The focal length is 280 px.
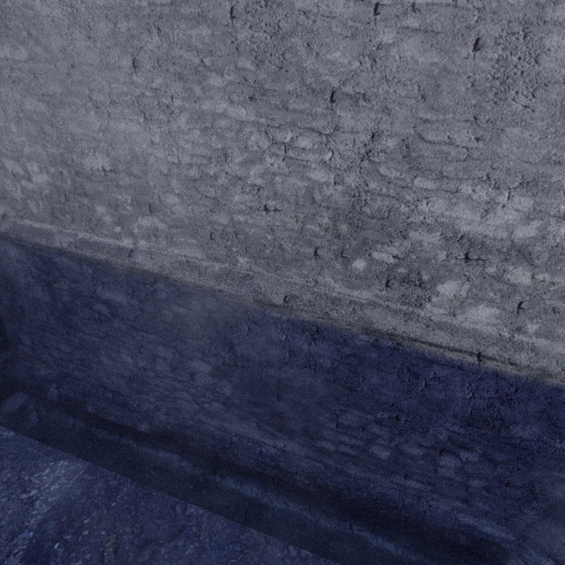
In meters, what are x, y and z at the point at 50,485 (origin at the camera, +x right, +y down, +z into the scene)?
(-2.47, 2.17, 3.01)

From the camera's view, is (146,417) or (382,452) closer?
(382,452)

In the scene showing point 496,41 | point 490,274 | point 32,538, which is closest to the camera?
point 496,41

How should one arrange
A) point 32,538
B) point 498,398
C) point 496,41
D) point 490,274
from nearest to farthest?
1. point 496,41
2. point 490,274
3. point 498,398
4. point 32,538

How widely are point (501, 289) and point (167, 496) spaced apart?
3.86m

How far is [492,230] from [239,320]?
2.15 m

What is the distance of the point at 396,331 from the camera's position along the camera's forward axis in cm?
236

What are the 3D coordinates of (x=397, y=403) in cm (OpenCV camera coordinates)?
(105, 110, 256)

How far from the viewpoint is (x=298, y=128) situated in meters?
2.13

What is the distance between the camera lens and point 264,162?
2.28 meters

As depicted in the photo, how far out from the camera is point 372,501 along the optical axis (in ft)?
10.0

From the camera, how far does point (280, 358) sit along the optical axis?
8.87ft

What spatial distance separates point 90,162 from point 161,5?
142cm

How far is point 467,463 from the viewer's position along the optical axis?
2650 mm

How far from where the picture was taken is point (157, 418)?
345 cm

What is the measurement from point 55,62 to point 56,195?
3.82 feet

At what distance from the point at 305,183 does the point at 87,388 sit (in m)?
3.71

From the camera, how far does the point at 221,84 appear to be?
2156mm

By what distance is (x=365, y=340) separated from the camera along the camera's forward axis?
2.40 m

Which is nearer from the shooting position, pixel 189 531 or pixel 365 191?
pixel 365 191

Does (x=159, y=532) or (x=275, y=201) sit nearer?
(x=275, y=201)

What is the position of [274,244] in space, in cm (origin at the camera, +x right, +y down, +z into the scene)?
(-7, -33, 250)

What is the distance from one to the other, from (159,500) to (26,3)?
15.6ft
